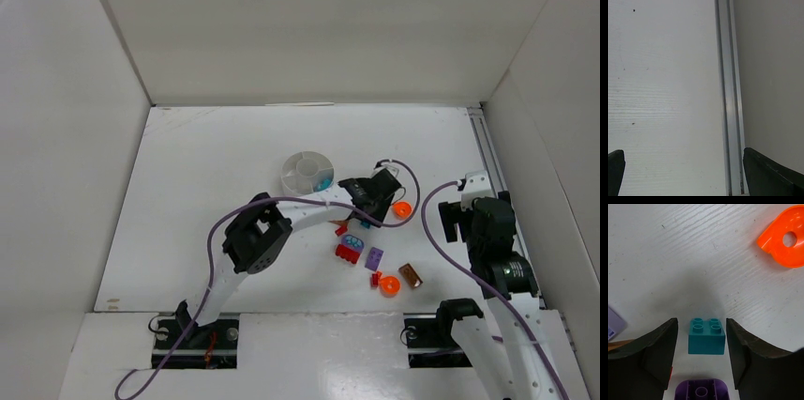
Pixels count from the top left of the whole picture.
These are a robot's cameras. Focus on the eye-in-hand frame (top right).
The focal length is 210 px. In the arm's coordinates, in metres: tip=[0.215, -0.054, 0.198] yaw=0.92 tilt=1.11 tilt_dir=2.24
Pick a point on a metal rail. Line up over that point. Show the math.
Metal rail: at (728, 104)
Where the gripper would land: (635, 159)
Gap right in the picture ≈ 0.182 m
Gap up in the picture ≈ 0.109 m
Picture right, in the arm's axes = (cos(yaw), sin(yaw)) = (cos(0.92), sin(0.92)) = (0.606, 0.796)
Picture up, in the arm's axes = (-sin(yaw), cos(yaw)) = (-0.796, 0.606)
Move = gap right · picture right + gap up · picture up = 0.182 · (0.606, 0.796) + 0.109 · (-0.796, 0.606) = (0.024, 0.211) m
Goal = tip + move = (0.215, -0.054) + (0.024, 0.211) = (0.239, 0.157) m
Length of the move = √(0.024² + 0.211²) = 0.212 m
Lined up before moving (within 0.02 m)? 0.212 ≥ 0.02, so no
